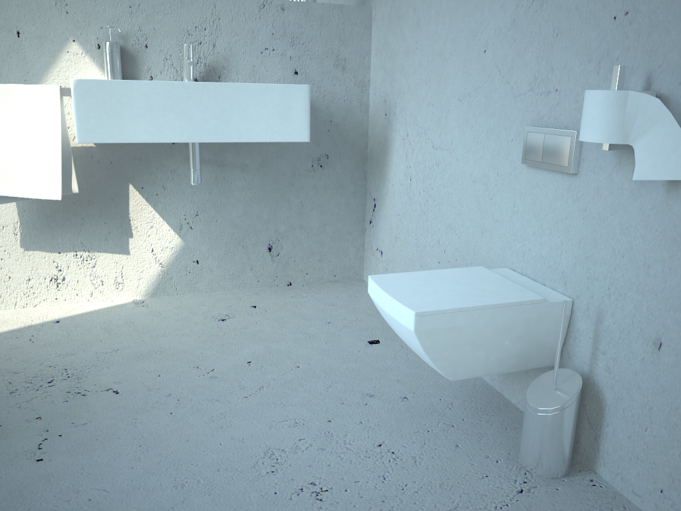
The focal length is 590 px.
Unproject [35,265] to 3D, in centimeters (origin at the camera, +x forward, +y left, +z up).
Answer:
(236, 122, -4)

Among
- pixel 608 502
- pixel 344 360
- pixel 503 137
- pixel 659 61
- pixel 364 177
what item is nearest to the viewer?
pixel 659 61

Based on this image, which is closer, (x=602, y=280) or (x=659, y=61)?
(x=659, y=61)

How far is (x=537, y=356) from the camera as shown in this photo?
1.49 meters

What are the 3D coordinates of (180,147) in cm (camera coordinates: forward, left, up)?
(242, 66, 44)

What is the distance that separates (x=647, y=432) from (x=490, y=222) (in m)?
0.73

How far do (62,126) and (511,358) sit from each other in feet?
5.63

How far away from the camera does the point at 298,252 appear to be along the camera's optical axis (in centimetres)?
271

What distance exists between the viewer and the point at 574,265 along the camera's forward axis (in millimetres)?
1444

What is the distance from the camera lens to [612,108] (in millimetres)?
1148

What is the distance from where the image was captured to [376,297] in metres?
1.50

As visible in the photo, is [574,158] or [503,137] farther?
[503,137]

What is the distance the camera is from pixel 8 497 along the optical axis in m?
1.29

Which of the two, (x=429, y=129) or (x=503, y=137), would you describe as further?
(x=429, y=129)

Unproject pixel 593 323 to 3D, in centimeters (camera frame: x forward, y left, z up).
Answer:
(140, -60, -16)

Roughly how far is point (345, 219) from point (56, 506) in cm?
175

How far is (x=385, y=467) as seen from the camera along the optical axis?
1422 millimetres

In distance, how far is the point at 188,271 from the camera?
8.41 ft

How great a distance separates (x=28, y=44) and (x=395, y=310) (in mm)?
1734

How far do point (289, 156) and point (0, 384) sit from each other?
1.40 meters

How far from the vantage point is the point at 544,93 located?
4.94 feet

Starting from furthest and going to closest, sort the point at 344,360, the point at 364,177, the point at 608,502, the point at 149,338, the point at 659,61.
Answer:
1. the point at 364,177
2. the point at 149,338
3. the point at 344,360
4. the point at 608,502
5. the point at 659,61

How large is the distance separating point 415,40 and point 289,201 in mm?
877
